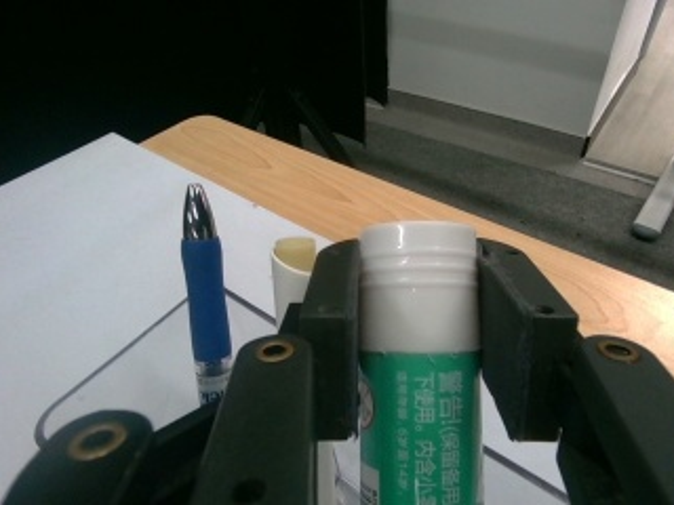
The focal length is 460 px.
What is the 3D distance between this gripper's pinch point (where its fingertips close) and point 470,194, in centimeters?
136.9

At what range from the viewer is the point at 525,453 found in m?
0.20

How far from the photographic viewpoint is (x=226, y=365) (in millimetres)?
147

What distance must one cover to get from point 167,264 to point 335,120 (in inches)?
47.68

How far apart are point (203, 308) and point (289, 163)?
12.01 inches

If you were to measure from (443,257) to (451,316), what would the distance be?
0.01 meters

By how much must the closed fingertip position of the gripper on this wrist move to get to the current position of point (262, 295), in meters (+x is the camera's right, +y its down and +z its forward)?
(-0.064, 0.018, 0.174)

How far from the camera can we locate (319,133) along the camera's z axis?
4.631 ft

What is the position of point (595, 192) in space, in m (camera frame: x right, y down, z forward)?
(0.805, -0.188, 1.359)

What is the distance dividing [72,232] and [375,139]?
1438 mm

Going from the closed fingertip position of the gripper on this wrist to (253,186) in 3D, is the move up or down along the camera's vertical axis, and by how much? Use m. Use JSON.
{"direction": "up", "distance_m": 0.066}

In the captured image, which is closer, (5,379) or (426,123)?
(5,379)

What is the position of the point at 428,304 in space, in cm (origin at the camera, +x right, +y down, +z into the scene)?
(1.8, 1.0, 8.8)

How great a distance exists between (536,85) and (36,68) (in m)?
1.37

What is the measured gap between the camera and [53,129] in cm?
93.7

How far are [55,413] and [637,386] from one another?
264 mm

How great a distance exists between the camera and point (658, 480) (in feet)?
0.15

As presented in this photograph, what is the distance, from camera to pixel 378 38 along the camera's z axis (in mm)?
1719

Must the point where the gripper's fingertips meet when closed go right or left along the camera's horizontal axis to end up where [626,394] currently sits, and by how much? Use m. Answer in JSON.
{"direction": "right", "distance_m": 0.020}

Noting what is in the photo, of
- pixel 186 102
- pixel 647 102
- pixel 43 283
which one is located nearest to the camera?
pixel 43 283

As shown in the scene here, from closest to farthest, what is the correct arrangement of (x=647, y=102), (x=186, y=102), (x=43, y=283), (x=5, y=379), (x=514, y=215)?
(x=5, y=379)
(x=43, y=283)
(x=186, y=102)
(x=514, y=215)
(x=647, y=102)

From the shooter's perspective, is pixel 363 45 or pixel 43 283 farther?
pixel 363 45

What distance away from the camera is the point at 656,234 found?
1162 mm

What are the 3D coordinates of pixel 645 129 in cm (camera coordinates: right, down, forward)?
(114.0, -45.6, 159.0)

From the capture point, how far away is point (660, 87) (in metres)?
1.82

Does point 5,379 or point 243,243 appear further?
point 243,243

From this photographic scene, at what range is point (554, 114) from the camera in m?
1.50
